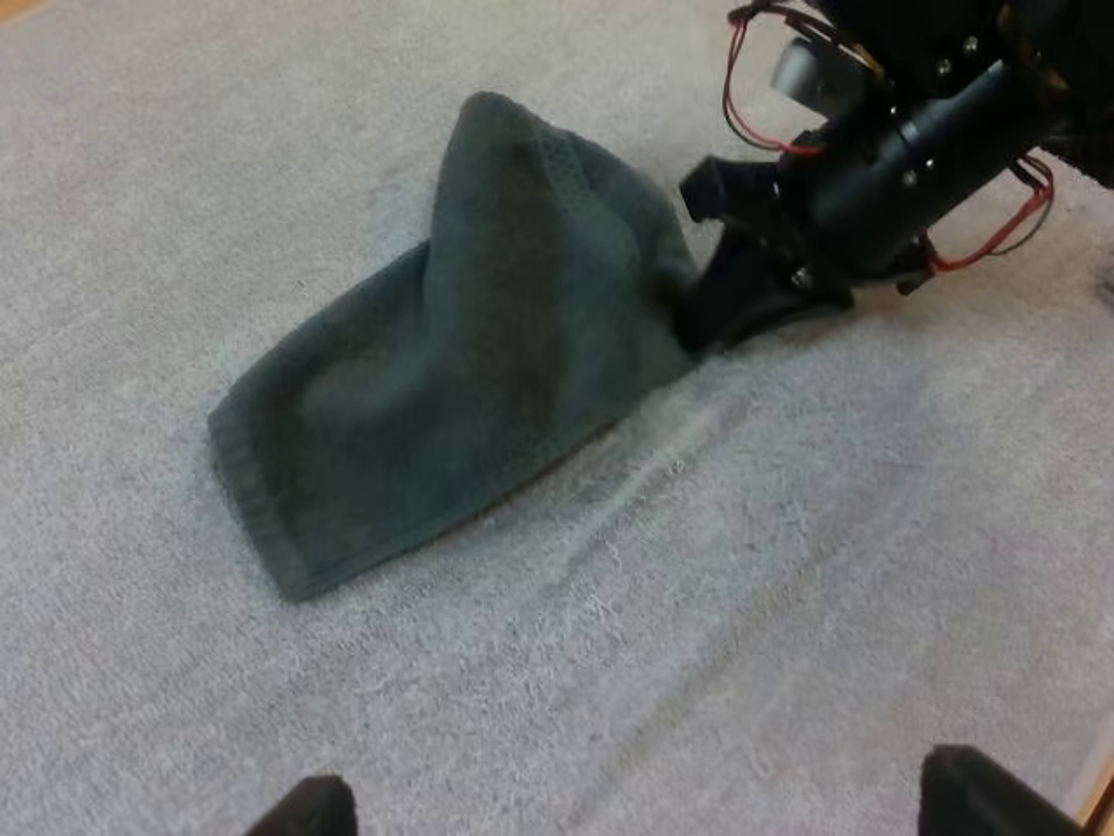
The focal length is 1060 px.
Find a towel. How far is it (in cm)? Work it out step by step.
Pixel: (462, 370)
Opposite edges: (284, 592), (631, 170)
Size in pixels = √((631 - 284)² + (592 - 170)²) = 546 px
True size ≈ 24.2 cm
Depth = focal length · true size / size in pixels = 1060 · 24.2 / 546 = 47.0 cm
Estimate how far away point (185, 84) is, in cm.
54.9
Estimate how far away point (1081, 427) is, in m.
0.490
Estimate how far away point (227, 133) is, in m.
0.535
